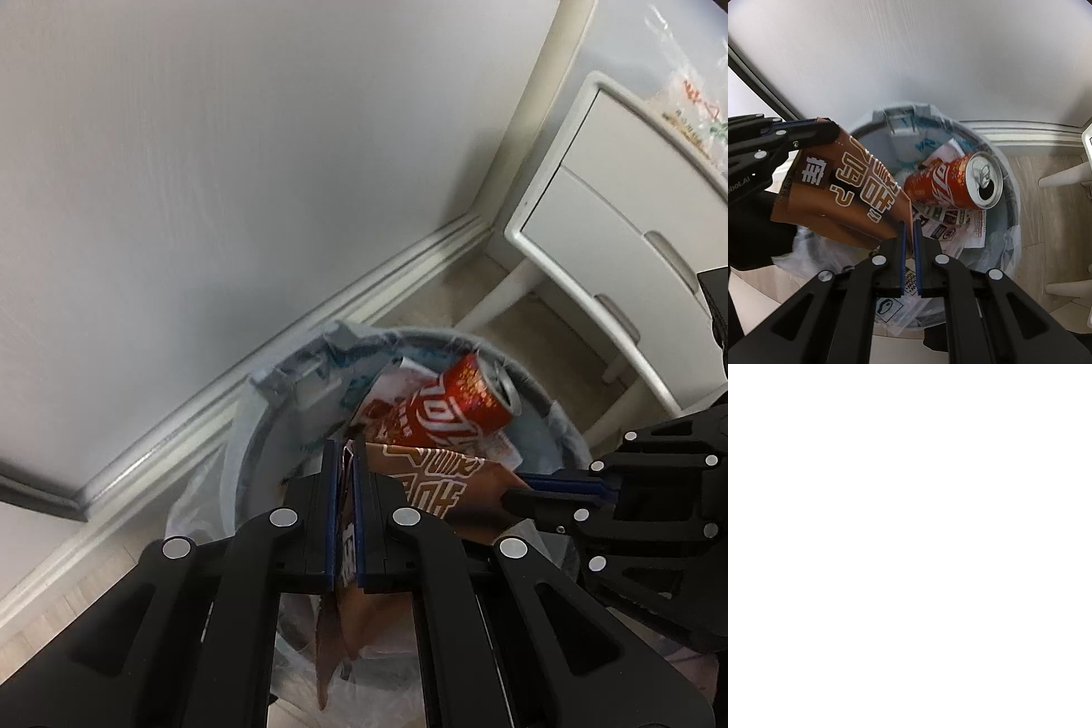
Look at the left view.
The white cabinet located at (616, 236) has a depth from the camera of thirty-one centimetres.
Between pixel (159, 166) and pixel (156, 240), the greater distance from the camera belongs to pixel (156, 240).
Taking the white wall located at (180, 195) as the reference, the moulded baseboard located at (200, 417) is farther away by twenty centimetres.
